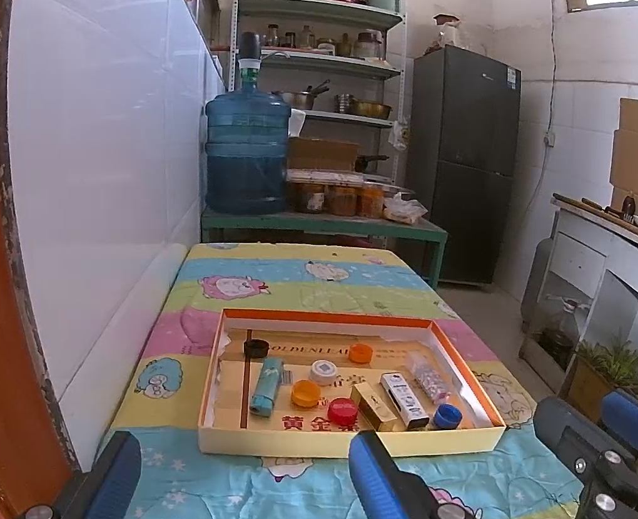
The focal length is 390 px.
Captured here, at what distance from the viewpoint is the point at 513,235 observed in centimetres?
235.7

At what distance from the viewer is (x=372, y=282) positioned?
75.2 centimetres

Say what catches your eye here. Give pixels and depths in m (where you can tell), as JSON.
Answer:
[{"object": "teal tube", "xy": [267, 387], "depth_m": 0.371}, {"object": "blue water jug", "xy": [248, 156]}, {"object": "blue cap", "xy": [446, 417], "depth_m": 0.367}, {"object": "clear packet", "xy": [430, 378]}, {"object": "white carton", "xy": [405, 400], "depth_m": 0.383}, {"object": "white cap", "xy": [323, 372], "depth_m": 0.407}]

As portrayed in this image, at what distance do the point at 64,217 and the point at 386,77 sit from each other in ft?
8.040

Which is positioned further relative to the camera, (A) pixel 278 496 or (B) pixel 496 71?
(B) pixel 496 71

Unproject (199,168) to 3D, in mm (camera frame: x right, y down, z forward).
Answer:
(-336, -278, 1074)

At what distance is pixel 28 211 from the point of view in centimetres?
19.1

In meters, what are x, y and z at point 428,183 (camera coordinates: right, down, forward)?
(0.654, -0.463, 2.204)

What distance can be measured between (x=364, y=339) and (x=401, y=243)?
6.966 feet

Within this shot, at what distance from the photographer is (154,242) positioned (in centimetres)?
53.6

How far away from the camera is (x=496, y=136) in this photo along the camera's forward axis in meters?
2.098

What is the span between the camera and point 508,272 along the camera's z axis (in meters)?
2.395

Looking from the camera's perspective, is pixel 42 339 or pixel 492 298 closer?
pixel 42 339

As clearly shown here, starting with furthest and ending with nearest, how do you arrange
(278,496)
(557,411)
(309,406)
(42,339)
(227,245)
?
1. (227,245)
2. (309,406)
3. (278,496)
4. (42,339)
5. (557,411)

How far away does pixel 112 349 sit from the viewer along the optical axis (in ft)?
1.119

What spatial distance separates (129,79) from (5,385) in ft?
1.195

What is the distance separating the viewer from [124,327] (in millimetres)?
382

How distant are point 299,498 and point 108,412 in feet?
0.672
